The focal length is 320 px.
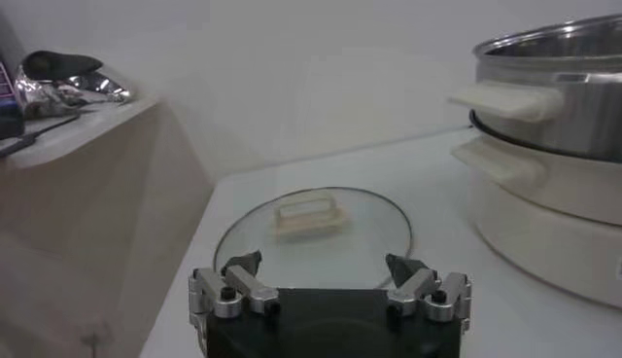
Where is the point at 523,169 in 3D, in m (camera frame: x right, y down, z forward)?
(0.182, -0.009, 0.274)

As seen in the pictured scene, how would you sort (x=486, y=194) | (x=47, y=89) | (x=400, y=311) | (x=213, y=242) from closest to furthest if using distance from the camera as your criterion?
(x=400, y=311), (x=486, y=194), (x=213, y=242), (x=47, y=89)

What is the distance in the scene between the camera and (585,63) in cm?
22.2

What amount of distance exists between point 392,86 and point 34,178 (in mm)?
808

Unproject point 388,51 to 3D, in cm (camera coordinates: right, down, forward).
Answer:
(15.2, -26.0, 64.1)

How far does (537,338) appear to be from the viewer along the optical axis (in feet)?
0.921

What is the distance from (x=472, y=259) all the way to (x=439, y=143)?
35.2 centimetres

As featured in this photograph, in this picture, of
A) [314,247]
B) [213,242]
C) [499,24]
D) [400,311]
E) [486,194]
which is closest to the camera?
[400,311]

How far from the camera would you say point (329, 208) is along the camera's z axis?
0.446 meters

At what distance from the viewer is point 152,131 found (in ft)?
2.227

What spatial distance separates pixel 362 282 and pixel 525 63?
269mm

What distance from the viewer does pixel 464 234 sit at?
415mm

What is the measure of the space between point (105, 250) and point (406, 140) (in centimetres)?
77.8

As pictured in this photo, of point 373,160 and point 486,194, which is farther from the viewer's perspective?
point 373,160

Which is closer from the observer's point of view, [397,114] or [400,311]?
[400,311]

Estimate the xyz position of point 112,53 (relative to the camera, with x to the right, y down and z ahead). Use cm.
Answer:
(-38.6, -24.3, 61.0)

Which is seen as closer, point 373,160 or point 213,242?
point 213,242

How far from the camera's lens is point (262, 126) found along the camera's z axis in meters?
0.691

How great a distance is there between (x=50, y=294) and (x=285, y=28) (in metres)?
0.900

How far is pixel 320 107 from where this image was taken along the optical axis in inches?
26.84

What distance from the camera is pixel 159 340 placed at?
13.83 inches

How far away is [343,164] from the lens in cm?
66.5

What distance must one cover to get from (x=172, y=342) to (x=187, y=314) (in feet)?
0.122
